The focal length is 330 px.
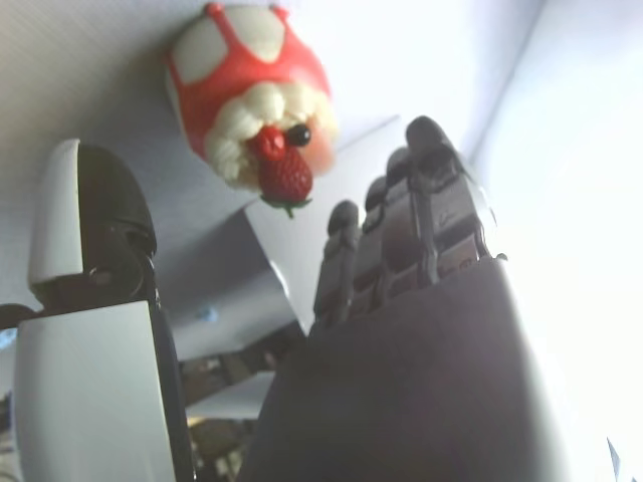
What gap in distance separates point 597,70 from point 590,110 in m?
0.03

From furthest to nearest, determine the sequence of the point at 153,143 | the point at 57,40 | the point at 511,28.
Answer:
1. the point at 511,28
2. the point at 153,143
3. the point at 57,40

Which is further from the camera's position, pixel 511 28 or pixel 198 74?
pixel 511 28

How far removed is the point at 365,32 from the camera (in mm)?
167

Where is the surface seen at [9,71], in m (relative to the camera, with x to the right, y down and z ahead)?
(-0.110, -0.061, 0.104)

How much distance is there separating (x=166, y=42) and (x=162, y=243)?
0.15 metres

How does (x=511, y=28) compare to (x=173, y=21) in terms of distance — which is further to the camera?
(x=511, y=28)

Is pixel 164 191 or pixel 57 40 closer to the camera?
pixel 57 40

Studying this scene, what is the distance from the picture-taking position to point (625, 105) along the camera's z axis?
8.24 inches

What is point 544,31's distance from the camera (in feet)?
0.77

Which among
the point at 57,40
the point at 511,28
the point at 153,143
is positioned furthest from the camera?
the point at 511,28

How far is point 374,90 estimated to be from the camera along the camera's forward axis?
0.691ft

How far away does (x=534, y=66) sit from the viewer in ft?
0.85

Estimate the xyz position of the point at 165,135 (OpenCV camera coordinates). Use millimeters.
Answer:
(-86, -59, 160)

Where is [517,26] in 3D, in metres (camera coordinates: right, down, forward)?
(0.121, -0.161, 0.227)

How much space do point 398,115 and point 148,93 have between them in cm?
17.0

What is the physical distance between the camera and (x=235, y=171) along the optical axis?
0.13 m

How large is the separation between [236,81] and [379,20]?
9.6cm

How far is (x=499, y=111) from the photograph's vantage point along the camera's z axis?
0.33 m

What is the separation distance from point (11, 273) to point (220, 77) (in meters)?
0.18

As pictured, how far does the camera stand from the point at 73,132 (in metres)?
0.13

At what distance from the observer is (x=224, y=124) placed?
116mm

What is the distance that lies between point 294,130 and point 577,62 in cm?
21.9
